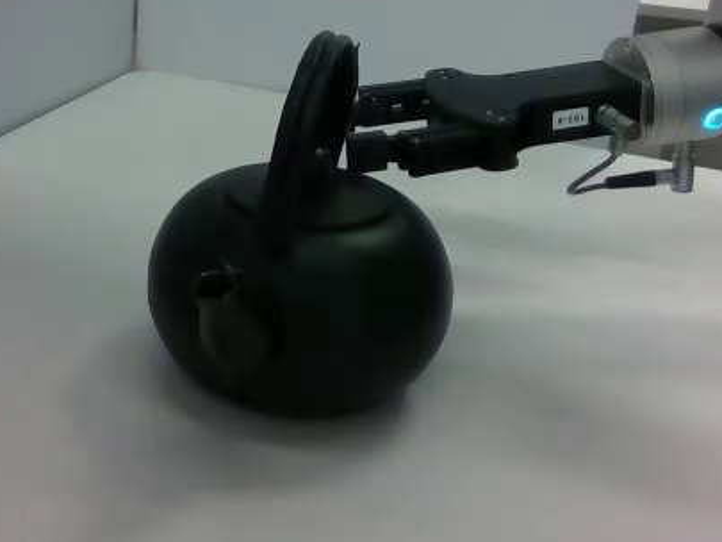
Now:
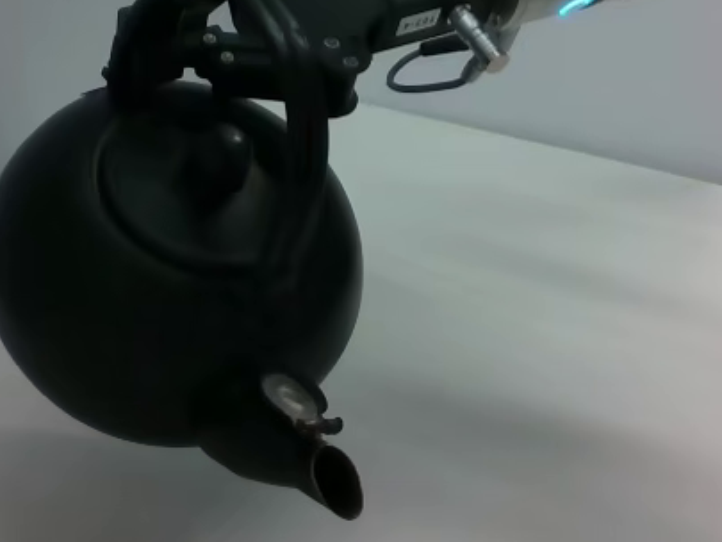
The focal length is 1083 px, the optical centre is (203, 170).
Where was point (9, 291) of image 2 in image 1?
moved
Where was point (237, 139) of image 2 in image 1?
moved
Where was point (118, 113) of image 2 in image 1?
moved
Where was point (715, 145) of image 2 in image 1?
hidden
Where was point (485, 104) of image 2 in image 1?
hidden
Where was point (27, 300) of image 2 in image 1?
moved
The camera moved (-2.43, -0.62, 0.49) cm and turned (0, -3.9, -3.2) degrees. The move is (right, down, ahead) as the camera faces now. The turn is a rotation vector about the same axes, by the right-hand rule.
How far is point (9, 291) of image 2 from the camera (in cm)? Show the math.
Match in image 1: it moved, so can't triangulate
Depth by eye ≈ 31.3 cm
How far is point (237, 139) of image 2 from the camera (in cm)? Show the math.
Match in image 1: it moved, so can't triangulate
Depth by eye ≈ 32.2 cm
